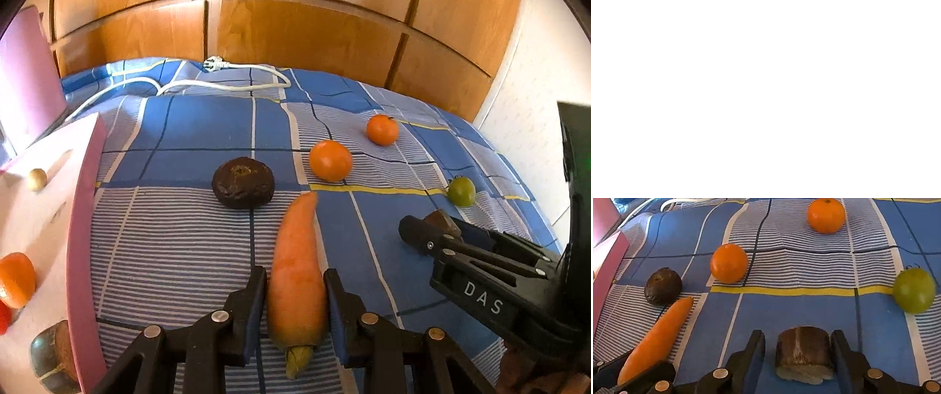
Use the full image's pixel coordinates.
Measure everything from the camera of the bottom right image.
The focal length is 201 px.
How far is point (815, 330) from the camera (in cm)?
10.6
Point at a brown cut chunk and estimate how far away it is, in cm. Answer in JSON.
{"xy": [804, 355], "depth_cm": 9.6}
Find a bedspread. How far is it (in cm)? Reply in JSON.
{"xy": [867, 331], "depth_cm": 12.8}
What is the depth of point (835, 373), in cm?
9.6
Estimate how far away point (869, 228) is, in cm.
19.7
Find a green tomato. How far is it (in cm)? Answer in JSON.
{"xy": [914, 290], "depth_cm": 11.9}
